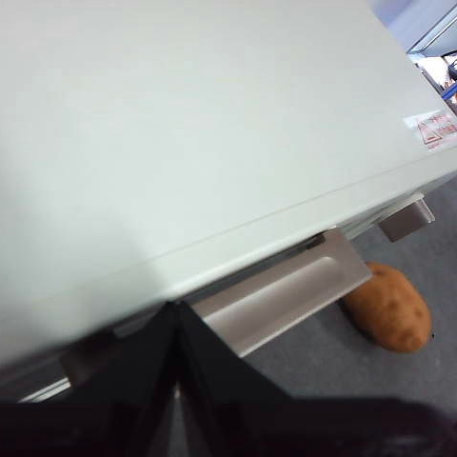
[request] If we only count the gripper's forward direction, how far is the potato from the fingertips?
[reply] 24 centimeters
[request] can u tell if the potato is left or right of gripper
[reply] Right
